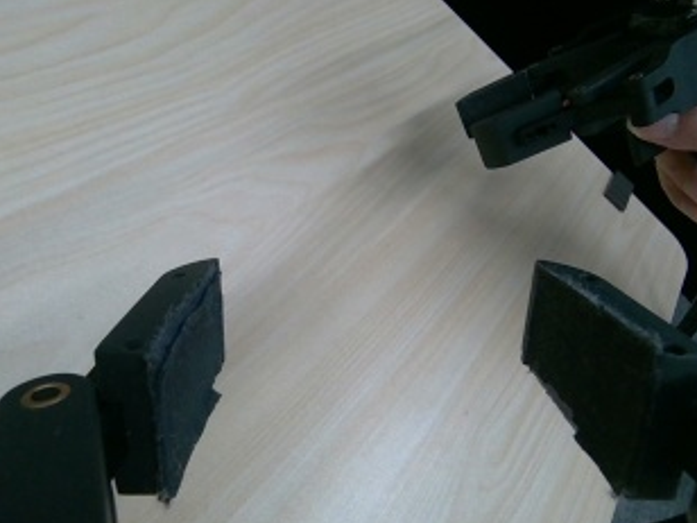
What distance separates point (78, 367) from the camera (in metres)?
0.17

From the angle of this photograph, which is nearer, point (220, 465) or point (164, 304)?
point (164, 304)

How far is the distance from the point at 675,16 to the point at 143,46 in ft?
0.85

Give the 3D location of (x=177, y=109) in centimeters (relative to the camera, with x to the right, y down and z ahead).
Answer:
(-8.8, -7.8, 24.9)

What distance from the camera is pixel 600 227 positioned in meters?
0.38

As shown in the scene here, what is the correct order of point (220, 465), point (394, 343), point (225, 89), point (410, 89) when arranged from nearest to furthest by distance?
point (220, 465), point (394, 343), point (225, 89), point (410, 89)

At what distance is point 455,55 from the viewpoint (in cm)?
40.1

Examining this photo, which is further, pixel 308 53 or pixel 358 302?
pixel 308 53

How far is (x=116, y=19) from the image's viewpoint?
25.8 centimetres

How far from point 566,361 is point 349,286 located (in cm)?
16.2

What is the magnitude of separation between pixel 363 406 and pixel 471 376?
0.07 metres

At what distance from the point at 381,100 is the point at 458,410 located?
0.20 meters

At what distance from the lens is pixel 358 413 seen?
21.7 cm

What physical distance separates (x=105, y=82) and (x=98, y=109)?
18 mm

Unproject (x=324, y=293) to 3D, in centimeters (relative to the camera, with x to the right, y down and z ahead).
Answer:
(-1.2, 1.5, 23.8)

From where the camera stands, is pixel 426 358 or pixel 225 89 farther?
pixel 225 89

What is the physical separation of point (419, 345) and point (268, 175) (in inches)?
4.60

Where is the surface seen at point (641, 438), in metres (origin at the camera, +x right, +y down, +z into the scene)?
(0.042, 0.026, 0.072)

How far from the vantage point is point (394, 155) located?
1.013 ft

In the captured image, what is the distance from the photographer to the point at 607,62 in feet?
0.84

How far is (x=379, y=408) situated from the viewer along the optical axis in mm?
222

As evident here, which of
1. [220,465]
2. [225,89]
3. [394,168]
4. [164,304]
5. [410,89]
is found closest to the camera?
[164,304]

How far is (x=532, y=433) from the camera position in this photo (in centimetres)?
25.5
